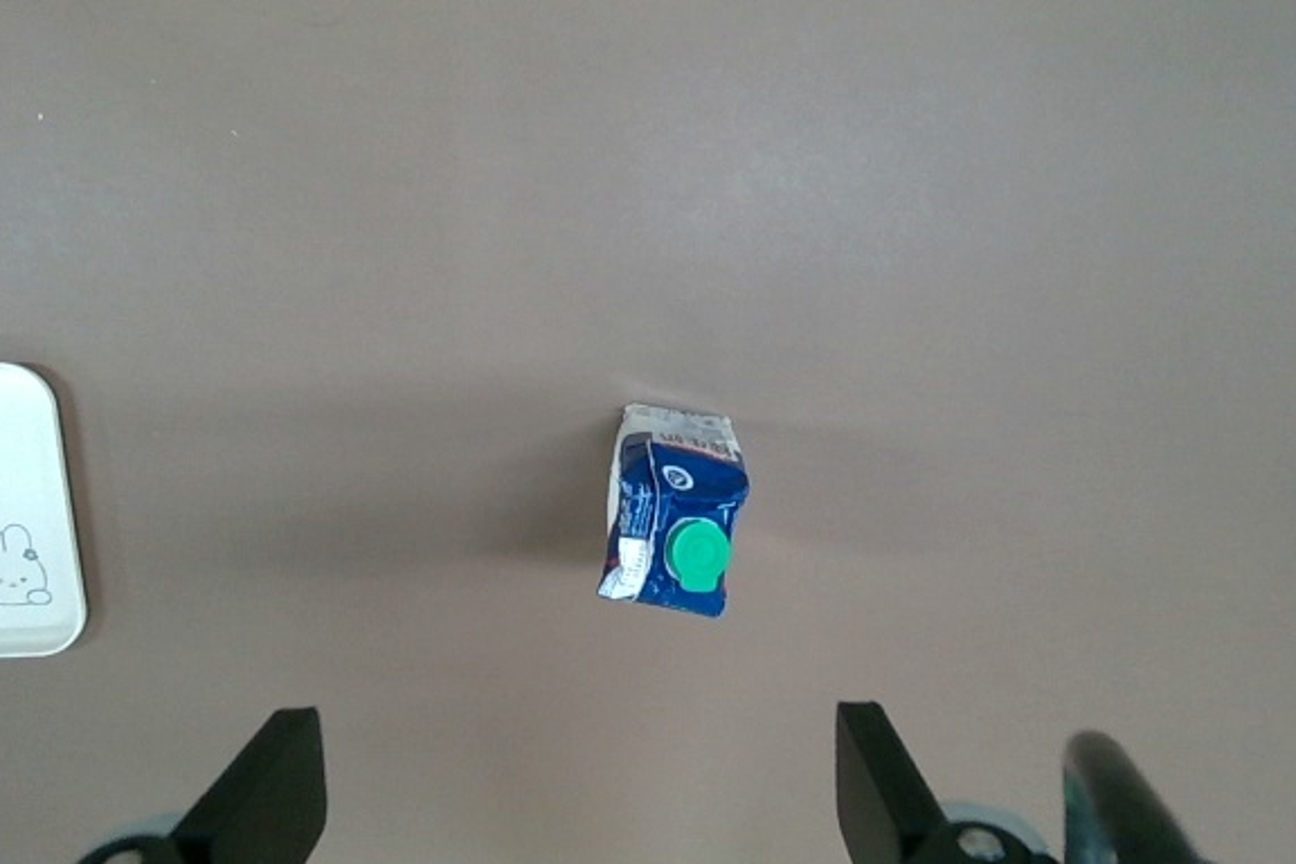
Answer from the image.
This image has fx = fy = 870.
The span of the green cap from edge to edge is 1.2 inches.
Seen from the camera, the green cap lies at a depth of 16.9 inches.
